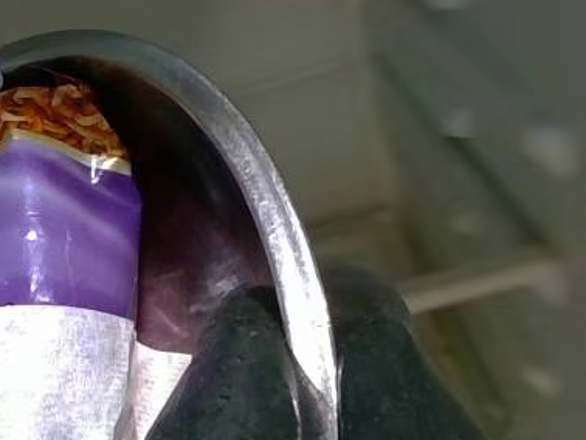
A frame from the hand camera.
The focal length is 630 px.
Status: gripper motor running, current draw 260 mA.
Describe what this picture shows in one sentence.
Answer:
Dark gripper fingers are at the rim of a shiny metal container that holds a purple and white packet with orange-brown pieces showing at its top, against a blurry grey background.
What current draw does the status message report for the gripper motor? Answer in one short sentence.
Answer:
The reported current draw is 260 mA.
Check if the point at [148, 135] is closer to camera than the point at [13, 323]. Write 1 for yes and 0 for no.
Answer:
0
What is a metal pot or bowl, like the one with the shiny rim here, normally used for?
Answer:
It is normally used for holding or preparing food.
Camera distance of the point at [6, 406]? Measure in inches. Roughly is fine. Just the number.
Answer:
4
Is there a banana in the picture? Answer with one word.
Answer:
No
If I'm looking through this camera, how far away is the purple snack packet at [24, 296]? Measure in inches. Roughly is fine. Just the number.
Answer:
4
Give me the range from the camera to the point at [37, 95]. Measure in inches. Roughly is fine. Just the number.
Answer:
5
